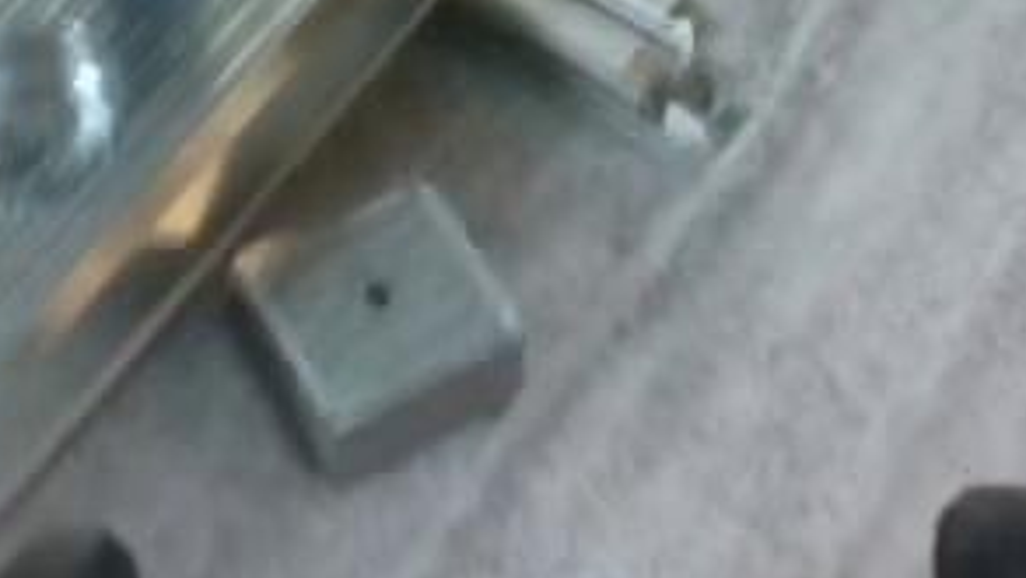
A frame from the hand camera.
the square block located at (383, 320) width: 0.043 meters
